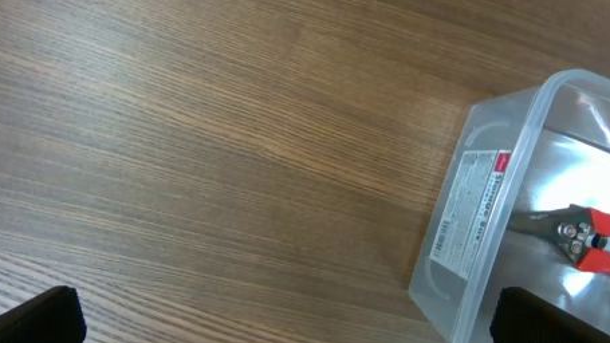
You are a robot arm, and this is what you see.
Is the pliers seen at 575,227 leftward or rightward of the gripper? Right
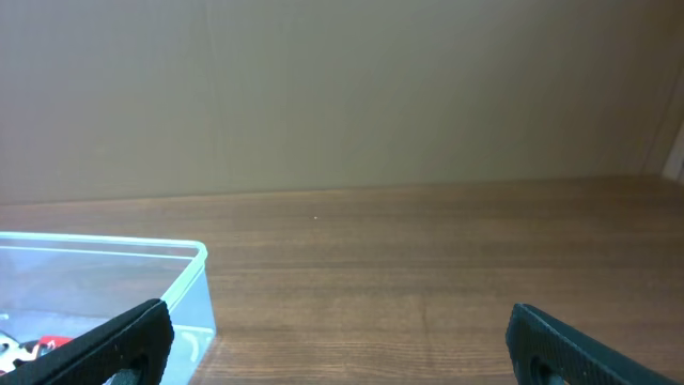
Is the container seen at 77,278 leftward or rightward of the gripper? Left
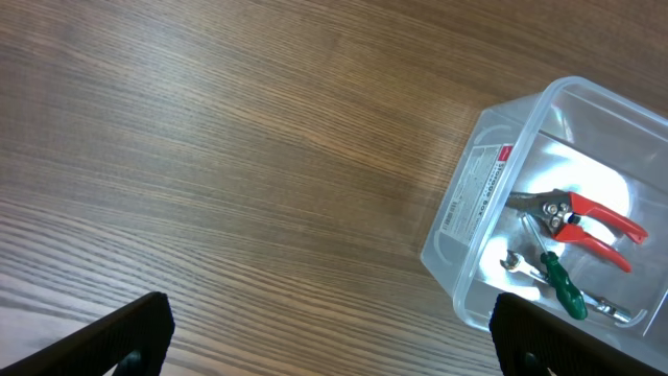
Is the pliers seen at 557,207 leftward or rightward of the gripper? Right
